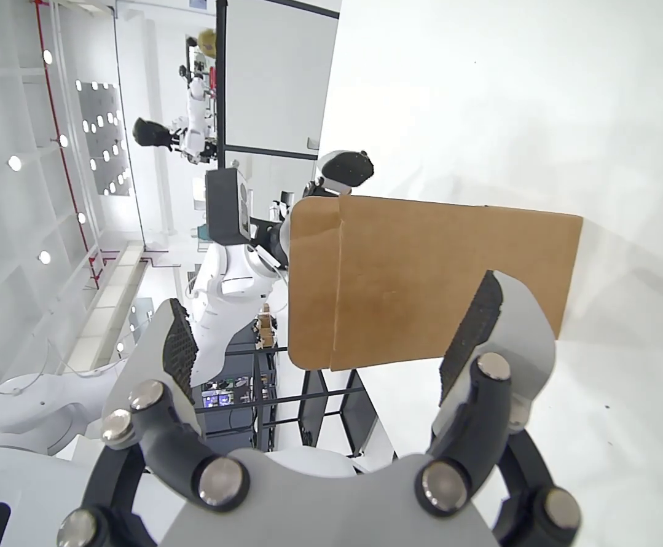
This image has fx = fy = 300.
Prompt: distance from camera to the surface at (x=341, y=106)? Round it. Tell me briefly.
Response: The camera is separated from the surface at (x=341, y=106) by 55 centimeters.

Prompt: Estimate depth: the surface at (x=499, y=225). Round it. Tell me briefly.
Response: The surface at (x=499, y=225) has a depth from the camera of 15 centimeters.

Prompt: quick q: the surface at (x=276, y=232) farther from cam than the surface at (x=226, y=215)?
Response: yes

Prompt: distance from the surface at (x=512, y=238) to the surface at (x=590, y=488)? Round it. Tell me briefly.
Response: The surface at (x=512, y=238) and the surface at (x=590, y=488) are 16 centimeters apart.

